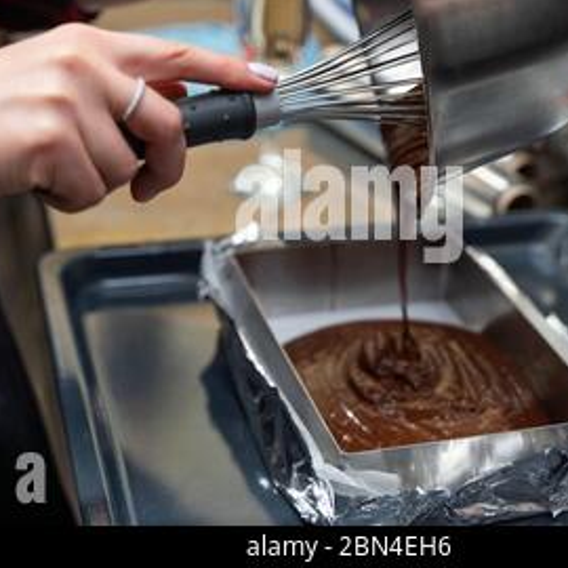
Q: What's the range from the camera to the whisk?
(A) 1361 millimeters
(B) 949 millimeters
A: (B) 949 millimeters
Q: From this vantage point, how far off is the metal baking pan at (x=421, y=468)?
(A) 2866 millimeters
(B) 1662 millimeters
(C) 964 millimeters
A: (C) 964 millimeters
